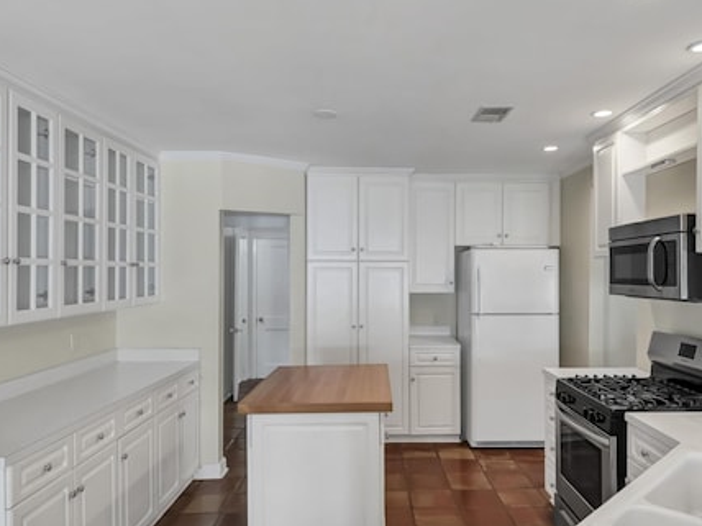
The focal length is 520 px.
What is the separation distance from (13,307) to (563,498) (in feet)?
9.67

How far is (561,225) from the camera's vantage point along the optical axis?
470 centimetres

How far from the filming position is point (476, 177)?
472 centimetres

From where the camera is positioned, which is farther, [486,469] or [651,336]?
[486,469]

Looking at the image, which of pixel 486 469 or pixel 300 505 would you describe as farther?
pixel 486 469

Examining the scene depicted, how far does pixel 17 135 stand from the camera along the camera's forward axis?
2445mm

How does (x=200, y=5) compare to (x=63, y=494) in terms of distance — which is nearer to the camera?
(x=200, y=5)

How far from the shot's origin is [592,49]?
6.81ft

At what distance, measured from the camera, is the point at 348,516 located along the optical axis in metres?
2.34

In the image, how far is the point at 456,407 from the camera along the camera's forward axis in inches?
179

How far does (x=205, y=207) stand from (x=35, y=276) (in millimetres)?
1511

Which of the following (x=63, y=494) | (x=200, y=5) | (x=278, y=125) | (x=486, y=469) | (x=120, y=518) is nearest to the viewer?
(x=200, y=5)

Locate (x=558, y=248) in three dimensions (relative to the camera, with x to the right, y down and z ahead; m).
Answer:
(1.85, -0.13, 4.58)

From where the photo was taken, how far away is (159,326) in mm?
3926

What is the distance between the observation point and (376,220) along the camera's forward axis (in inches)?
178

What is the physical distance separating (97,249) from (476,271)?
2.84 meters

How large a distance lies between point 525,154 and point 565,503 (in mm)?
2453

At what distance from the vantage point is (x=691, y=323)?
9.05 ft

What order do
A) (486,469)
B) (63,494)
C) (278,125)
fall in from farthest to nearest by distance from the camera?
(486,469) → (278,125) → (63,494)

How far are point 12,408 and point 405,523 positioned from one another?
7.27 ft

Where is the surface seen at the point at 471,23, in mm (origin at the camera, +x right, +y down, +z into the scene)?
(432, -854, 1873)

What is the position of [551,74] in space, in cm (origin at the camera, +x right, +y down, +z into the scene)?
(91, -85, 235)

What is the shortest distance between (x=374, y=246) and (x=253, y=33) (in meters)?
2.68
